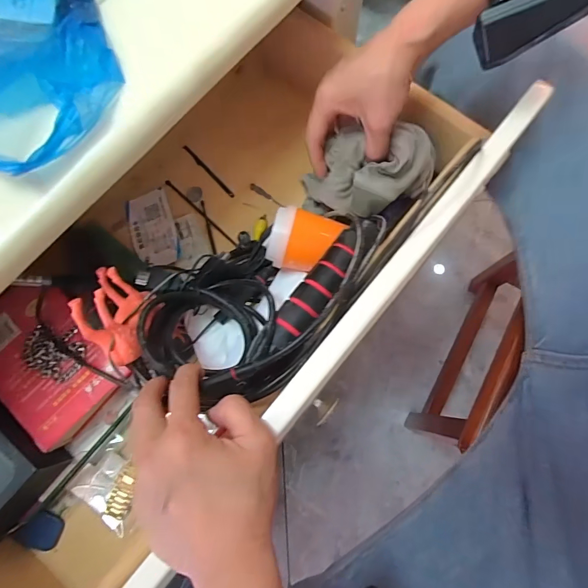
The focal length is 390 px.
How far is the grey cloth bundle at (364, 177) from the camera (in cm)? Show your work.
Edge pixels: (303, 176), (433, 176)
Real size ~ 12.3 cm
Size in the image = 433 - 303 = 130 px
Distance = focal length * real size / size in the image = 390 * 12.3 / 130 = 36.9 cm
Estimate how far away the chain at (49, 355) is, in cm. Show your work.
Edge pixels: (21, 354), (86, 354)
Real size ~ 5.7 cm
Size in the image = 86 - 21 = 65 px
Distance = focal length * real size / size in the image = 390 * 5.7 / 65 = 34.2 cm
